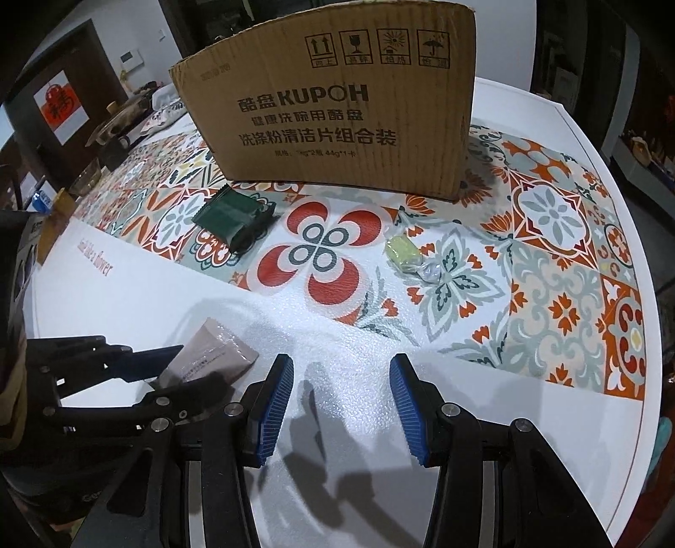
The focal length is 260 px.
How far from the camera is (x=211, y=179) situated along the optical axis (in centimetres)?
27.1

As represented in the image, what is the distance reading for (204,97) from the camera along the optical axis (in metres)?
0.147

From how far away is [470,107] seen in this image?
11.2cm

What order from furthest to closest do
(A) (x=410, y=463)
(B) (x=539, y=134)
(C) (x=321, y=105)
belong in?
(B) (x=539, y=134)
(C) (x=321, y=105)
(A) (x=410, y=463)

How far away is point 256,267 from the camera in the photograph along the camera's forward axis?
0.615 feet

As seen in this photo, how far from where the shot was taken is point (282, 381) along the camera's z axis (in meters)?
0.100

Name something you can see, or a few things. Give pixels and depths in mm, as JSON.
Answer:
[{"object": "sachet", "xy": [211, 358], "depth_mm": 142}, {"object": "candy", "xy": [403, 251], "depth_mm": 158}]

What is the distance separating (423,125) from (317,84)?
0.238 feet

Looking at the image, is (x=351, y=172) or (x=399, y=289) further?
(x=351, y=172)

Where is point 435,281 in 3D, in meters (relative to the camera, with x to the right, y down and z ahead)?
(0.058, -0.006, 0.156)

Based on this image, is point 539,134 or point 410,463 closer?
point 410,463

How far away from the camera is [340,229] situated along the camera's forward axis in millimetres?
190

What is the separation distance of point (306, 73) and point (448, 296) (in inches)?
6.61

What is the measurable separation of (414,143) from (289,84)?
0.093m

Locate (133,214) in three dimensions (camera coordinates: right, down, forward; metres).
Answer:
(-0.318, -0.116, 0.290)

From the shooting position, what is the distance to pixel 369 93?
0.125 metres

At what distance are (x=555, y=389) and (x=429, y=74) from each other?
19.6cm

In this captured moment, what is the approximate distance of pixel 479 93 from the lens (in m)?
0.305
